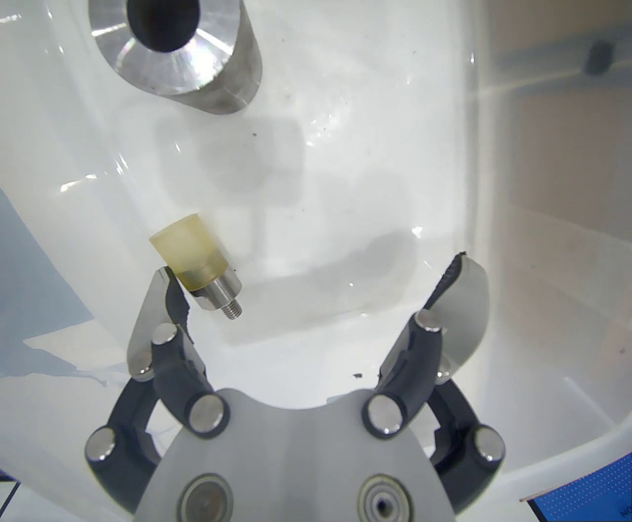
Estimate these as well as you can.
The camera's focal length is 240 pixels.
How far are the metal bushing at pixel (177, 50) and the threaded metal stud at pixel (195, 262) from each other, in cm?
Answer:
8.1 cm
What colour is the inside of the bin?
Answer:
White
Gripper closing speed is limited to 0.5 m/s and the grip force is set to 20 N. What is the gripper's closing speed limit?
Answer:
The gripper's closing speed is limited to 0.5 m/s.
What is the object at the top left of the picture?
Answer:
It is a shiny metal cylinder with a round hole in its end.
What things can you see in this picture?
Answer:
A gripper, a white bin, a hollow metal cylinder, a yellowish part with a threaded metal end, and a blue surface at the corner
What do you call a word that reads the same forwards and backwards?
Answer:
A word that reads the same in both directions is called a palindrome.
